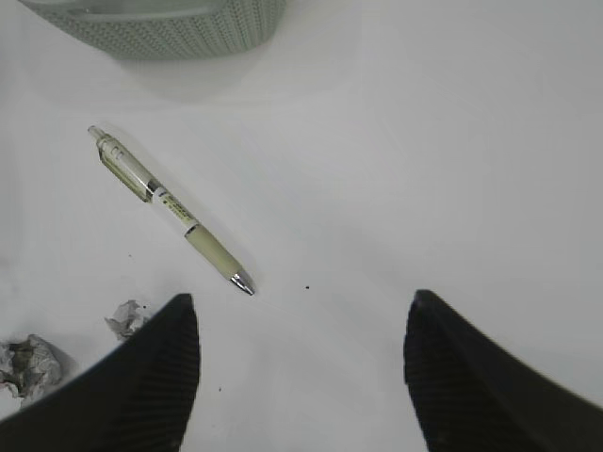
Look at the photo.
The distance separating the cream-barrelled pen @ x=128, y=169 from the fingertips is 8.0 inches.
Straight-line range from the fingertips to the beige grip: 6.7 inches.
